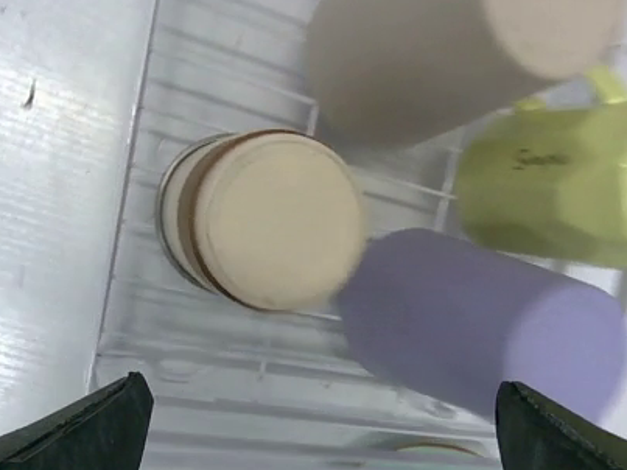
How much farther forward along the approach axis is the pale yellow-green mug than the fingertips? In centimeters, please. Number only.
=> 12.9
What is the current distance between the fingertips and the lavender cup at pixel (479, 322)? In centimeters, please. Number only.
=> 10.0
Side offset from my fingertips to the tan cup at pixel (456, 27)? In centimeters, please.
=> right 4.1
